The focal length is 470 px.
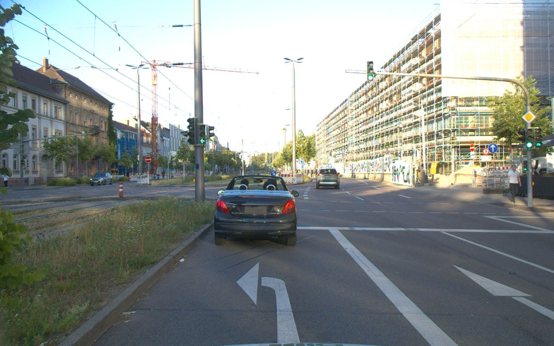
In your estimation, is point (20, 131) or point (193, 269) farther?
point (193, 269)

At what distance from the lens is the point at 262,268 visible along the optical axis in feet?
23.7

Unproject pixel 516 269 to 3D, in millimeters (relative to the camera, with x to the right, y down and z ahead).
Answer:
(3785, 1447, 7354)

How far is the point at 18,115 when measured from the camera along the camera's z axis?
4.47 metres

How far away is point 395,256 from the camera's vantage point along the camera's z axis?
8287mm

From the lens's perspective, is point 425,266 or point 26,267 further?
point 425,266

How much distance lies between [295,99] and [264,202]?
40310mm

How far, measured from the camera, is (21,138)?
4396 mm

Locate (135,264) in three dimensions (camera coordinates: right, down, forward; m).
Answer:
(-2.10, 1.30, 6.96)

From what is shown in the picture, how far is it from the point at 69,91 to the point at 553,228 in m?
75.3

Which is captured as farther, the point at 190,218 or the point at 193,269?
the point at 190,218

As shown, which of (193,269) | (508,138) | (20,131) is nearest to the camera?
(20,131)

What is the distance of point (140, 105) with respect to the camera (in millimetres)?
50316

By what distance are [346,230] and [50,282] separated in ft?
25.1

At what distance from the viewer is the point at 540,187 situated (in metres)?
23.6

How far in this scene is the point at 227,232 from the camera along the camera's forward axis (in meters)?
8.90

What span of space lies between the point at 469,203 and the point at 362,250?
51.6ft

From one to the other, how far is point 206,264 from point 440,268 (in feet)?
12.2

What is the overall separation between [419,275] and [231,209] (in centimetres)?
379

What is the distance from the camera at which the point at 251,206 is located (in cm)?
911

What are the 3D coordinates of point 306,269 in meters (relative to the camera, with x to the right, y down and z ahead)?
(0.45, 1.40, 7.13)

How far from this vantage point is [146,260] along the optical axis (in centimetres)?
708

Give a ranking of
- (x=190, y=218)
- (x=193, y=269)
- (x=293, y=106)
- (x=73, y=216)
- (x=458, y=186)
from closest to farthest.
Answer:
(x=193, y=269) → (x=190, y=218) → (x=73, y=216) → (x=458, y=186) → (x=293, y=106)
